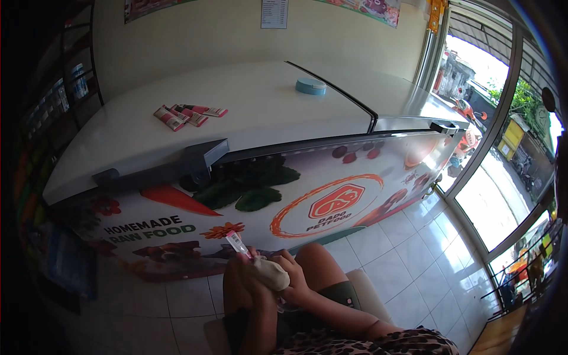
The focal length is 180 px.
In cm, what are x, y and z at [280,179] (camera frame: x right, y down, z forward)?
(-2.8, 0.2, 45.9)

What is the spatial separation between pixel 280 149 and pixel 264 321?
0.37 metres

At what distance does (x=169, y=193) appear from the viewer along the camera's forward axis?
0.35 meters

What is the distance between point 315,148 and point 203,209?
327 millimetres

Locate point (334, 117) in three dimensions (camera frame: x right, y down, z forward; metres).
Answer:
(0.110, -0.157, 0.445)

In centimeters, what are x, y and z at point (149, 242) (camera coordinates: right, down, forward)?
(-47.9, 21.8, 44.4)

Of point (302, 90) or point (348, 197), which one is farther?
point (348, 197)

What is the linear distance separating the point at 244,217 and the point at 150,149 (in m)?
0.34

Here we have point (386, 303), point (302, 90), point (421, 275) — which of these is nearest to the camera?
point (302, 90)

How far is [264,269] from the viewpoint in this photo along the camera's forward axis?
27.8 centimetres

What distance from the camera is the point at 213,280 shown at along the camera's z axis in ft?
2.84

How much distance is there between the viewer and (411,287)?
2.677 feet

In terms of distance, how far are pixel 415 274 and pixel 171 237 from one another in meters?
1.39

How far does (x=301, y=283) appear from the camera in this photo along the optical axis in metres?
0.30

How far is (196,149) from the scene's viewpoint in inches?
12.10

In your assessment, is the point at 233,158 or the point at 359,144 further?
the point at 359,144

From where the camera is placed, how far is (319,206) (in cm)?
62.5

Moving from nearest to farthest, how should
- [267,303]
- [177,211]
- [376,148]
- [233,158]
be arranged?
[267,303]
[233,158]
[177,211]
[376,148]

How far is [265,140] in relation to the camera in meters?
0.37

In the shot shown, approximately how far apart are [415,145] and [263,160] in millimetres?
623

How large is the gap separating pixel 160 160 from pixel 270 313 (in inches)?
14.30

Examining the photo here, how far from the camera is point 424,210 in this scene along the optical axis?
152.6 cm

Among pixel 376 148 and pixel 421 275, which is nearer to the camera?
pixel 376 148
